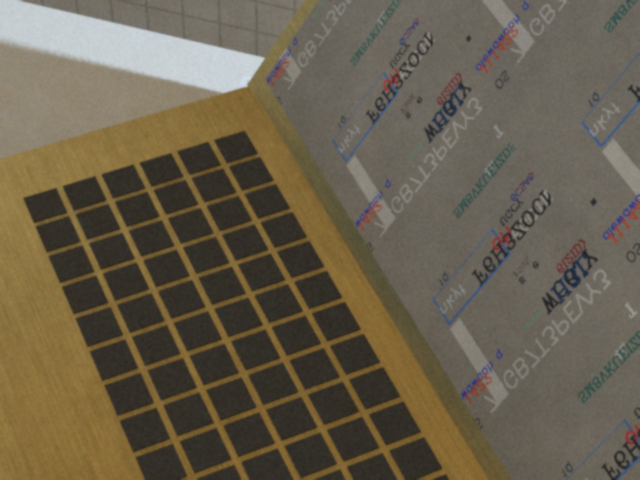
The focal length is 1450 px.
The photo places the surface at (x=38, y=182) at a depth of 0.676 m.
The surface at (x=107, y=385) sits 0.603 m from the camera.
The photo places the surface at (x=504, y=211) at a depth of 0.589 m.
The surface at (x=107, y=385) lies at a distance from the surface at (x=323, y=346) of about 0.093 m.
